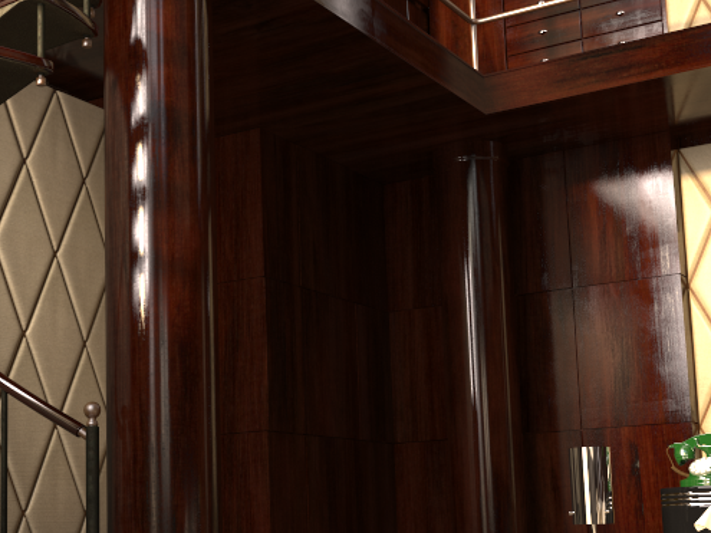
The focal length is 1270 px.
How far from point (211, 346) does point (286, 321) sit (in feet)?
5.55

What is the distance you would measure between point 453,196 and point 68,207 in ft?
5.70

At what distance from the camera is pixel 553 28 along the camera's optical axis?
5.92 metres

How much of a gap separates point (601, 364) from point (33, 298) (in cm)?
243

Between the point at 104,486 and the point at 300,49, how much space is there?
165 cm

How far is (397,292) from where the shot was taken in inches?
233

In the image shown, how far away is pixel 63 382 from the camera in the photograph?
426 centimetres

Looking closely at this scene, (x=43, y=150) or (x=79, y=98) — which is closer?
(x=43, y=150)

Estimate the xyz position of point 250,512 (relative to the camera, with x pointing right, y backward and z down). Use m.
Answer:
(-0.40, -4.86, 0.95)

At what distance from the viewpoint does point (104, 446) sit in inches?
173

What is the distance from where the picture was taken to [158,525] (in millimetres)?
3228

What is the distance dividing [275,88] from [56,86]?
0.79 meters

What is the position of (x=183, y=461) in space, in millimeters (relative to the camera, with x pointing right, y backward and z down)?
(-449, -3277, 508)

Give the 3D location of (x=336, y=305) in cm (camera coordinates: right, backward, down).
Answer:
(-8, -550, 17)

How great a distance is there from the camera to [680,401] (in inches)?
204

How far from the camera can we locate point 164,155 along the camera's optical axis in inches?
135

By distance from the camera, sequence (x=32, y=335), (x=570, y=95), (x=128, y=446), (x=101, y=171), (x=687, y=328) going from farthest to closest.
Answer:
1. (x=687, y=328)
2. (x=570, y=95)
3. (x=101, y=171)
4. (x=32, y=335)
5. (x=128, y=446)

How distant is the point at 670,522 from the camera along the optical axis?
120 inches

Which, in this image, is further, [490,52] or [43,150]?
[490,52]

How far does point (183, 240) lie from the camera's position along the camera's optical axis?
11.2ft

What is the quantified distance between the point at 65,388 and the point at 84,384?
10 cm

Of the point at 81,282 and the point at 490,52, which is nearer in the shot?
the point at 81,282

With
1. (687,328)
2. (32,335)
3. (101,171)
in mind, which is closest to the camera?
(32,335)
